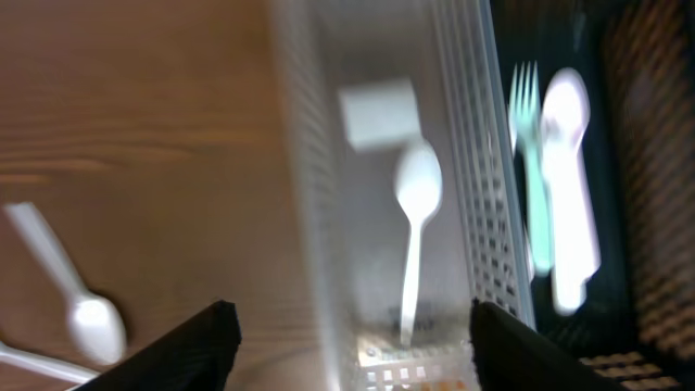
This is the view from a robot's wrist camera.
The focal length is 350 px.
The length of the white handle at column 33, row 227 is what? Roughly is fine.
101 mm, roughly.
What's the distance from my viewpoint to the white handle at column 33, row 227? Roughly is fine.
That's 321 mm.
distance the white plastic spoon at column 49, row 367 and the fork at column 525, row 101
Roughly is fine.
About 484 mm.
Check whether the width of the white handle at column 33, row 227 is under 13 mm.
no
